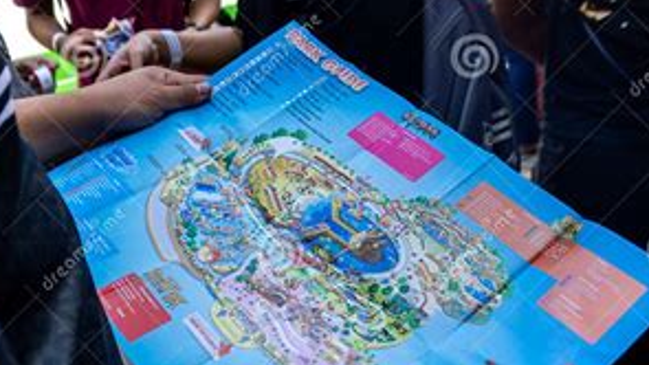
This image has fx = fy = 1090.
Input: which of point (155, 137) and the colorful theme park map at (339, 271) does the camera see from farther away
Output: Point (155, 137).
Input: which of point (260, 324) and point (249, 130) does the camera see from farther away
Output: Point (249, 130).
Input: Along the viewing direction, how far away is point (194, 247)? Spell it out.
Output: Ninety-eight centimetres.
Input: What's the length of the vector from point (260, 324) to point (155, 137)? Spell it out.
Output: Twenty-seven centimetres.
